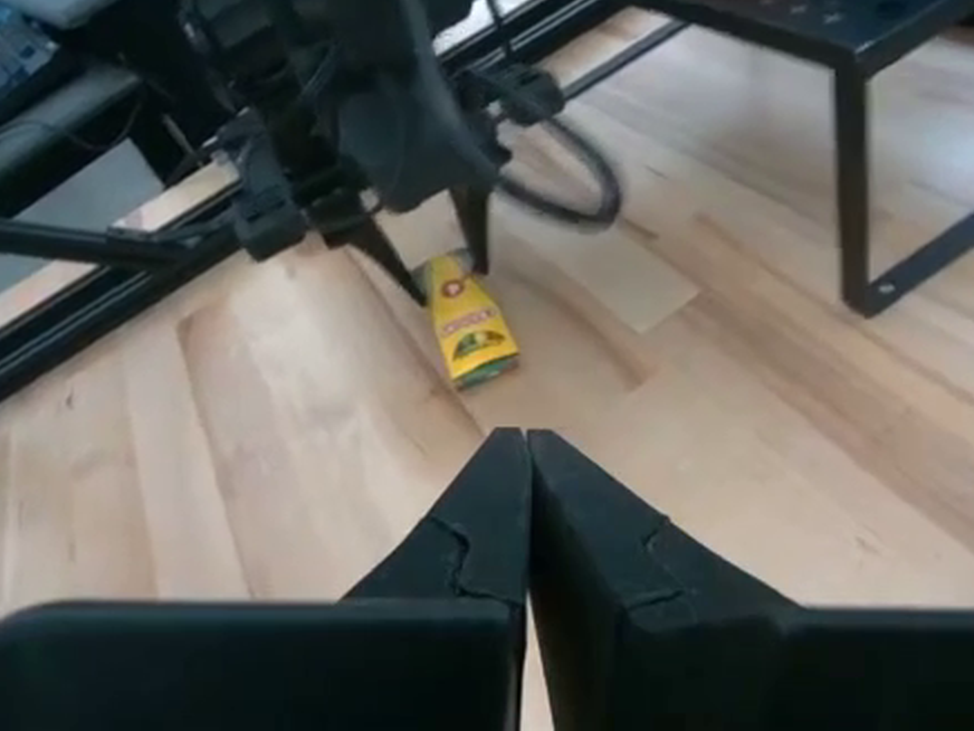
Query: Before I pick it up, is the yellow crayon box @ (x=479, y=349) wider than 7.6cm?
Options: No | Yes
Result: No
